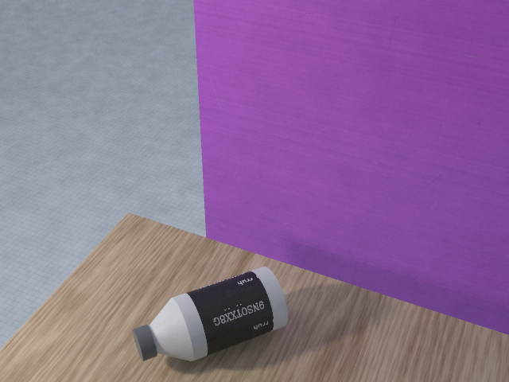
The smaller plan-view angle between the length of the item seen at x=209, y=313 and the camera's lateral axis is 26 deg.
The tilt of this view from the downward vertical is 51 deg.
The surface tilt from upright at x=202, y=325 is 47 deg.
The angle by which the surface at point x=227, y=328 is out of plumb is 27 deg.
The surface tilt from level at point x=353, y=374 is 0 deg.
